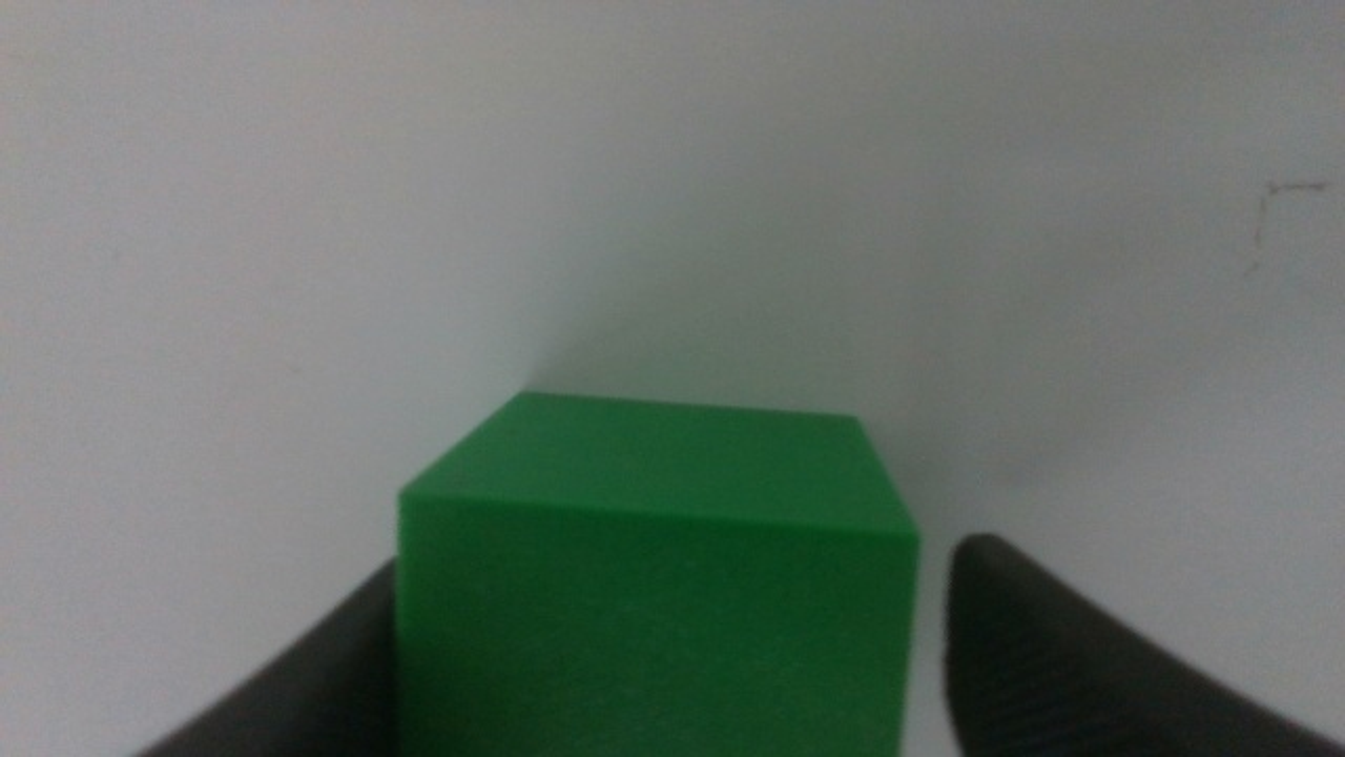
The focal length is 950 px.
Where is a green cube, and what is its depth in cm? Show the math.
Position in the image: (656, 560)
Edges: (398, 575), (915, 575)
Span in the image = 915 − 398 = 517 px
Actual span ≈ 5.4 cm
Depth = focal length × actual span ÷ span in the image = 950 × 5.4 ÷ 517 = 9.9 cm
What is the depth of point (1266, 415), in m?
0.149
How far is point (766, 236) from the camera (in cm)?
15.1
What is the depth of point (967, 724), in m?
0.112
